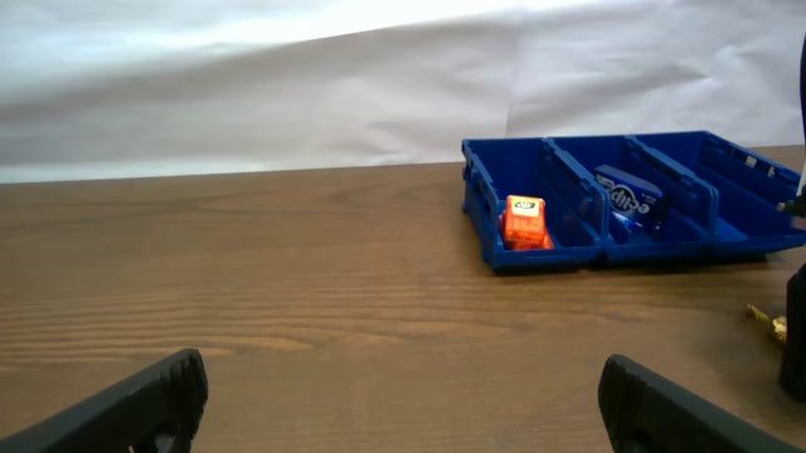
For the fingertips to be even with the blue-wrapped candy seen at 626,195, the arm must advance 13 inches.
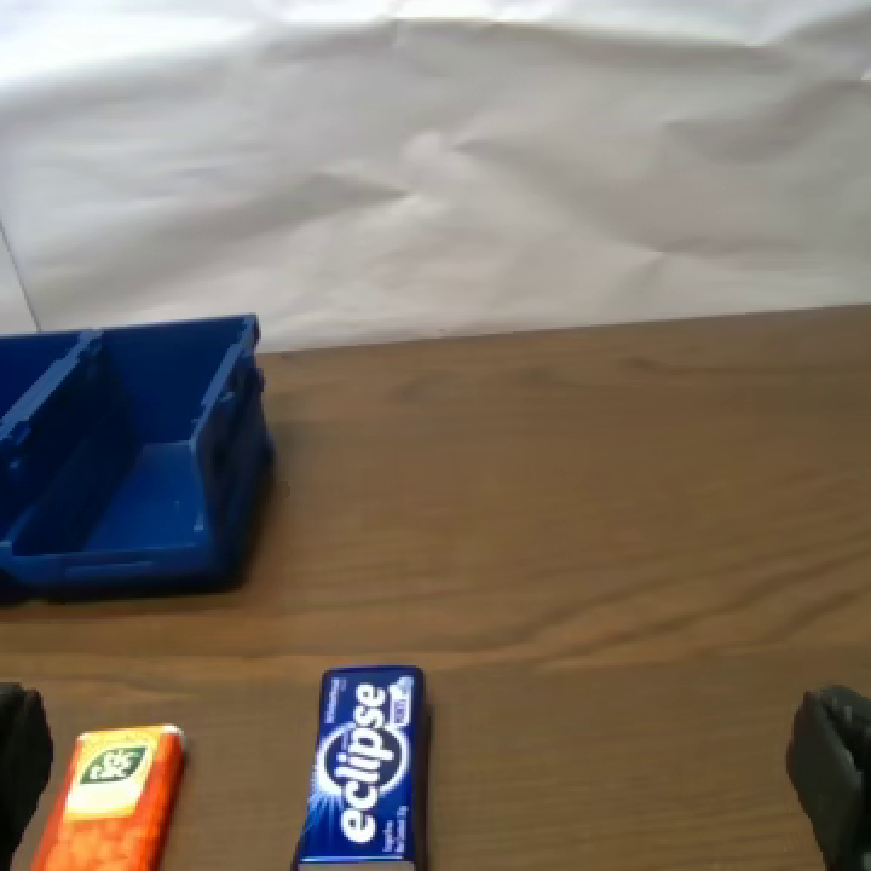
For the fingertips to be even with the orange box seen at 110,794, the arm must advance 4 inches.
